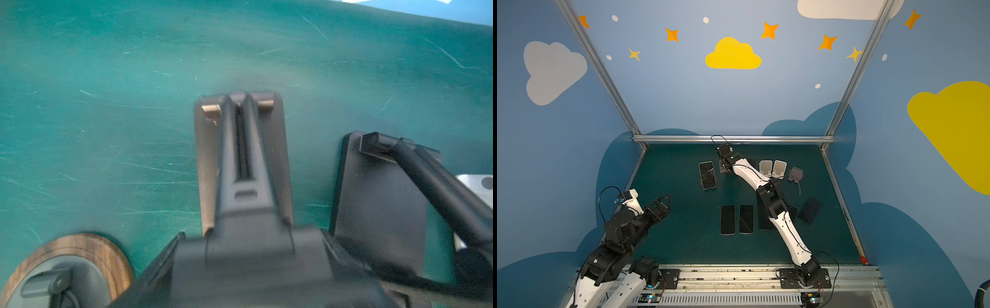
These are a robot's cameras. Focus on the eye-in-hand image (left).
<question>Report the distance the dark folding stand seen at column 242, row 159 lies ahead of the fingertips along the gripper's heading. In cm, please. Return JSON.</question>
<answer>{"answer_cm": 2.2}</answer>
